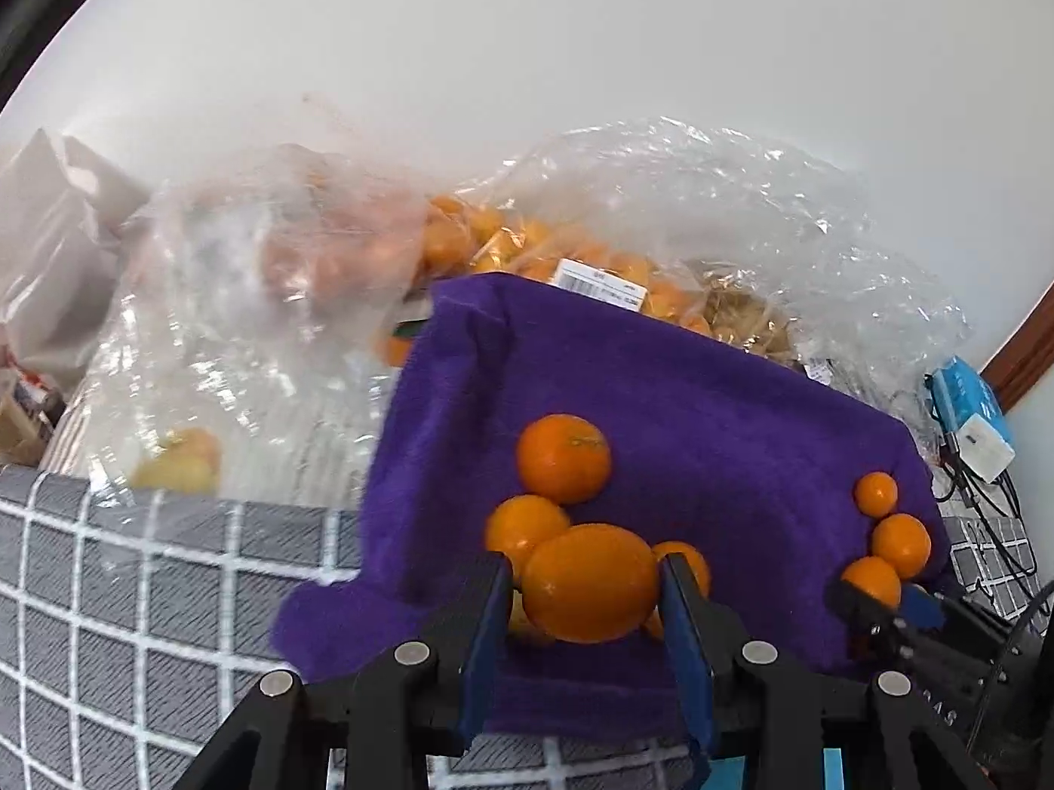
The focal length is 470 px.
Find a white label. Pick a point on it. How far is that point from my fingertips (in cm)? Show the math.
Where the fingertips would meet: at (583, 566), depth ≈ 13.1 cm
White label: at (573, 275), depth ≈ 27.3 cm
Ahead = object depth - fingertip depth = 27.3 - 13.1 = 14.2 cm
Right of the fingertips ≈ -0.7 cm
Down from the fingertips ≈ -14.0 cm
Distance = sqrt(ahead^2 + right^2 + down^2) = sqrt(14.2^2 + (-0.7)^2 + (-14.0)^2) = 20.0 cm
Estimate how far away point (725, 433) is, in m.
0.273
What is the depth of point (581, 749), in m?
0.150
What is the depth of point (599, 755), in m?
0.150
